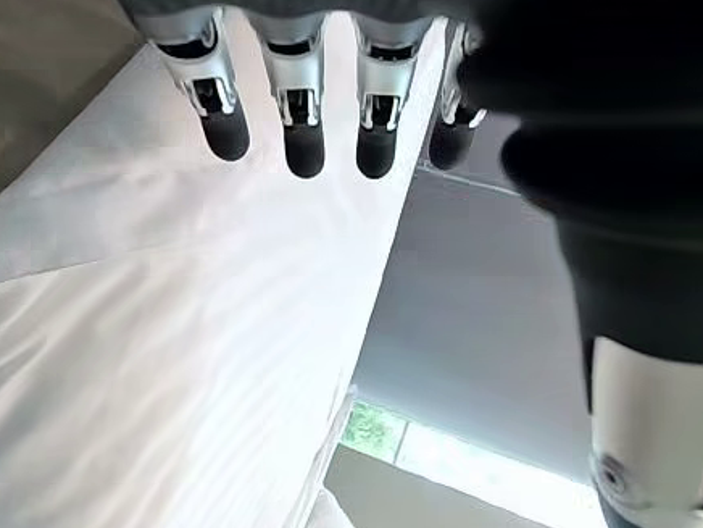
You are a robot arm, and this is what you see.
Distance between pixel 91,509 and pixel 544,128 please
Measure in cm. ~34.4 cm
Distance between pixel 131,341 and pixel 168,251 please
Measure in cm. ~5.4 cm
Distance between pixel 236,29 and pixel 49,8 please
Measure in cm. ~9.5 cm
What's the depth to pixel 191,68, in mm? ~120 mm
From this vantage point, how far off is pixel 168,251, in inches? ~11.2 in
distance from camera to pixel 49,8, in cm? ~27.1 cm
